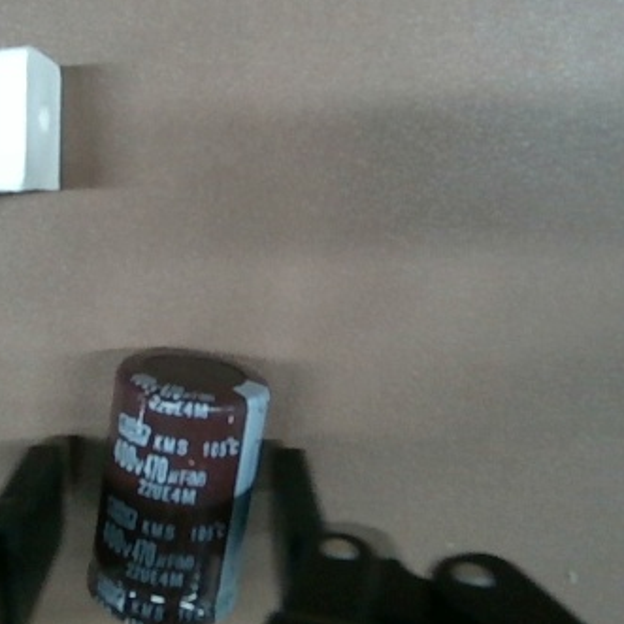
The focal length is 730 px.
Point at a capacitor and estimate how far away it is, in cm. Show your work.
Pixel: (178, 483)
Endpoints: (103, 480), (250, 502)
Apparent size = sqrt((250 - 103)**2 + (502 - 480)**2) = 149 px
Actual size ~ 2.8 cm
Depth = focal length * actual size / apparent size = 730 * 2.8 / 149 = 13.7 cm
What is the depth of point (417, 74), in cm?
14.8
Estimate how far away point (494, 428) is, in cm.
15.8
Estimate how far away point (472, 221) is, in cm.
15.2
